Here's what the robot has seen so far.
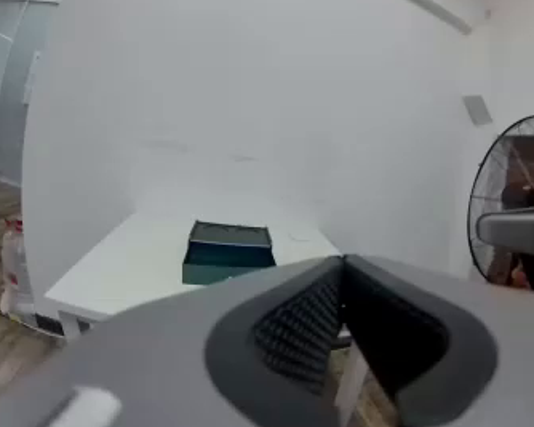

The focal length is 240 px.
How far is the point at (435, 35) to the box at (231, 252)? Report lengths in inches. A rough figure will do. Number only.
60
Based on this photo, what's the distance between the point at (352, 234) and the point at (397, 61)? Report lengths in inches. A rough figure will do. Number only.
37
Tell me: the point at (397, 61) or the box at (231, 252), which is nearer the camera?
box at (231, 252)
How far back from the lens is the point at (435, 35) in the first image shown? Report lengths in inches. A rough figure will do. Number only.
35
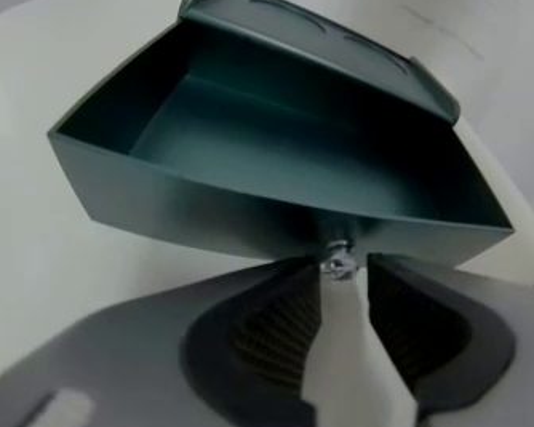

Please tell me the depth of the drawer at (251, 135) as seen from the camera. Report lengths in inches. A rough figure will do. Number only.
6
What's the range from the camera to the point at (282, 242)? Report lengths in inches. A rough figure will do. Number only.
5
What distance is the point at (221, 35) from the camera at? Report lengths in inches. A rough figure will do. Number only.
5
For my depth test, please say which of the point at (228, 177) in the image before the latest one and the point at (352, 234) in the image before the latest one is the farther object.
point at (352, 234) in the image before the latest one
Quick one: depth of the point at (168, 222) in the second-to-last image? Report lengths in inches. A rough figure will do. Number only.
38
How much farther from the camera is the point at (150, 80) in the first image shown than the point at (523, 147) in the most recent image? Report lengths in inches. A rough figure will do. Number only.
12
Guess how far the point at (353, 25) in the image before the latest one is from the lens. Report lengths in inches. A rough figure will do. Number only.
33
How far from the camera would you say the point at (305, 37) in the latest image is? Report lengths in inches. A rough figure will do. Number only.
6
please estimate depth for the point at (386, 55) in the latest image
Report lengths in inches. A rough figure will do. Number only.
8
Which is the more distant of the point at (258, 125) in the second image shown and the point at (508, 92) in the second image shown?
point at (508, 92) in the second image shown
